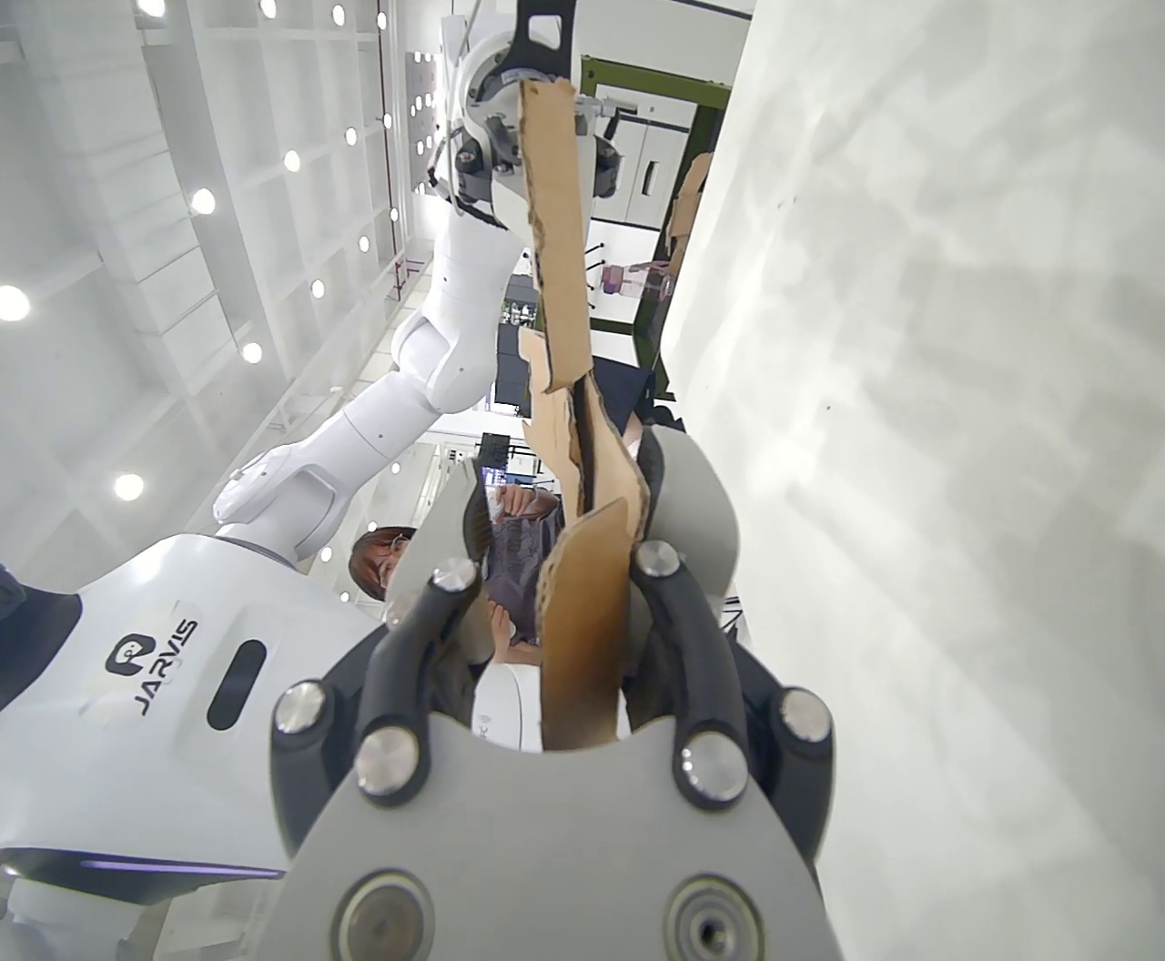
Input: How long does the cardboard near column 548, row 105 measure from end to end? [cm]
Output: 7.3
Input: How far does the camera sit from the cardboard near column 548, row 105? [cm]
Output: 9.9
